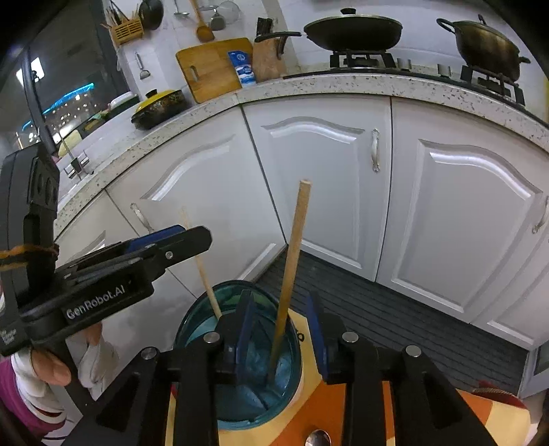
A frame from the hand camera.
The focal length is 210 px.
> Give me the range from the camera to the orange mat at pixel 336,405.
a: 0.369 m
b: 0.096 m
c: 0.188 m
c
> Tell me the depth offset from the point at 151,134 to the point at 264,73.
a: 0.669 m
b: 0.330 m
b
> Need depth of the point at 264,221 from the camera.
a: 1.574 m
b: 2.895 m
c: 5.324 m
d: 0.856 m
d
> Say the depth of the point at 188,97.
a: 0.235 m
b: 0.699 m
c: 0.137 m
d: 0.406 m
b
